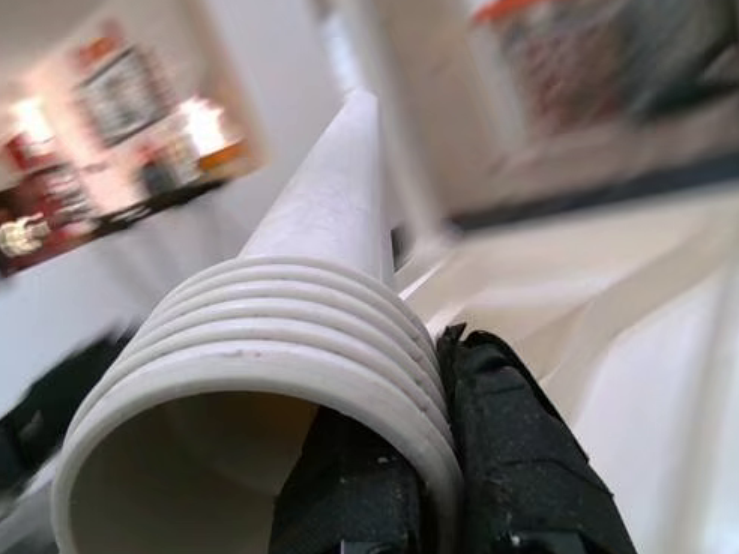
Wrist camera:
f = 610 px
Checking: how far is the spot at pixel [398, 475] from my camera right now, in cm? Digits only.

6.0

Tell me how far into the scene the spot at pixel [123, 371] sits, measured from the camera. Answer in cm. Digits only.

6.6

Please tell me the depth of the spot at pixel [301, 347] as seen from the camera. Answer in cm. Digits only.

6.3

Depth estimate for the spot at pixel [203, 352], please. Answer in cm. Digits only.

6.2

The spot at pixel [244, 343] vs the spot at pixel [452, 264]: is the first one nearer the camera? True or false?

true

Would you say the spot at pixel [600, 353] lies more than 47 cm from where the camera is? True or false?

false

